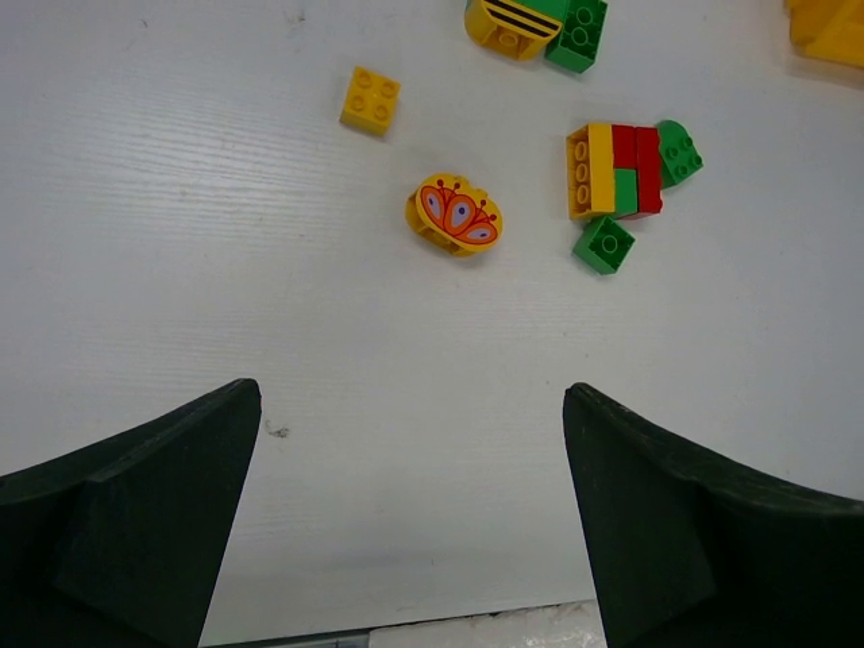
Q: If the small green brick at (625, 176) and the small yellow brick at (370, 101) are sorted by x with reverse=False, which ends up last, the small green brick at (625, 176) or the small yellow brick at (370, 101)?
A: the small green brick
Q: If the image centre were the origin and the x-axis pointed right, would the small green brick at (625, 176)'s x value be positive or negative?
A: positive
